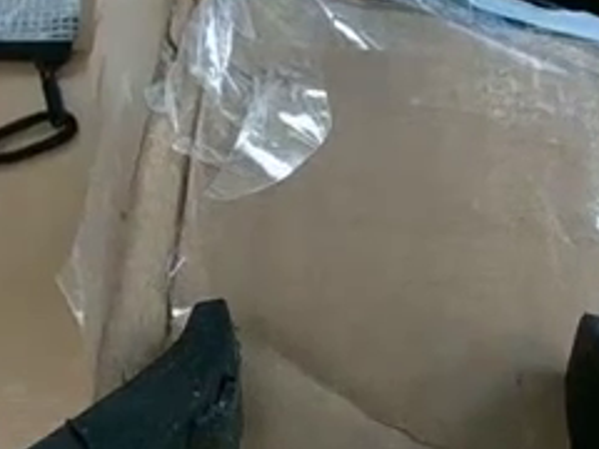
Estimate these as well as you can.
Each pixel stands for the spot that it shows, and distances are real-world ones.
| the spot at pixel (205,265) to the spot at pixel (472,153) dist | 2 inches |
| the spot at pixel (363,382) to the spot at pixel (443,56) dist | 2 inches |
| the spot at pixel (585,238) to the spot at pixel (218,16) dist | 3 inches |
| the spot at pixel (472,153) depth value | 5 inches |
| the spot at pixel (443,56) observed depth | 5 inches |
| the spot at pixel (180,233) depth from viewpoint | 5 inches |
